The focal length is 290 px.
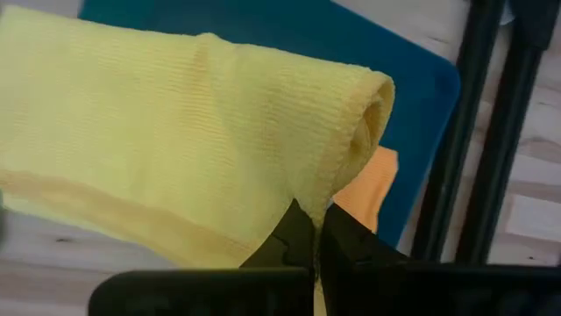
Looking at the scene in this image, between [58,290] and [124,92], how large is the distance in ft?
0.65

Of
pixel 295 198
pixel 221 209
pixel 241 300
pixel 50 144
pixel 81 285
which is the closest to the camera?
pixel 241 300

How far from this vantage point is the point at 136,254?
9.70 inches

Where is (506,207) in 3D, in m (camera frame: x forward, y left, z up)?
(0.304, -0.244, -0.052)

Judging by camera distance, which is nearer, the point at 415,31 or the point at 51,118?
the point at 51,118

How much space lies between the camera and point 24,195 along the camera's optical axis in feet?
0.60

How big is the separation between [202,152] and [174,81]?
0.131ft

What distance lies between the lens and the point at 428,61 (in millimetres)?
239

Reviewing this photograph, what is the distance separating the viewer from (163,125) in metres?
0.16

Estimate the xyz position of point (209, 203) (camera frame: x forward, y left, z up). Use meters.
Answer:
(0.153, 0.038, -0.024)

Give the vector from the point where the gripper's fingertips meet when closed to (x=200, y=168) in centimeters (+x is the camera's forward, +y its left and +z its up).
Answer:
(4.1, 5.3, 1.3)

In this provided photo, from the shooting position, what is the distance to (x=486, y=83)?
283mm

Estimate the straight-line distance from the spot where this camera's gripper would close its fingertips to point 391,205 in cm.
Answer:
15.8

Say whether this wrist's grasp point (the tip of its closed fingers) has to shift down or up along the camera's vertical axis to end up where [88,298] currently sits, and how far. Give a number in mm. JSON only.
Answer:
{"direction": "down", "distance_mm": 101}

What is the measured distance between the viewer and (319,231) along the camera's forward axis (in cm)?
8.5

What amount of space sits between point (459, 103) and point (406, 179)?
0.314ft

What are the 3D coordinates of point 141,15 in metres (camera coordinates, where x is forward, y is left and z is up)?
(0.221, 0.109, 0.112)

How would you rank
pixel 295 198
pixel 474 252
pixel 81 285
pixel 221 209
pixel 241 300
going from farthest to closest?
pixel 474 252 > pixel 81 285 > pixel 221 209 > pixel 295 198 > pixel 241 300

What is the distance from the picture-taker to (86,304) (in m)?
0.24

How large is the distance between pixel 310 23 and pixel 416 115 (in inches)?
4.78

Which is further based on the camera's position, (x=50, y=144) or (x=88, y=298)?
(x=88, y=298)

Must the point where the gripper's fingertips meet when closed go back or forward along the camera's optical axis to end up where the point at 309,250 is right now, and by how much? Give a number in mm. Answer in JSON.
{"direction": "back", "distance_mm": 42}

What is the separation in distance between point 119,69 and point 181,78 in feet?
0.13

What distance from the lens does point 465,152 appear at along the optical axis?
27.8 centimetres

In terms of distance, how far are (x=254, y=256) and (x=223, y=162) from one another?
0.09 metres

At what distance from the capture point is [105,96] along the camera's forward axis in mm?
162
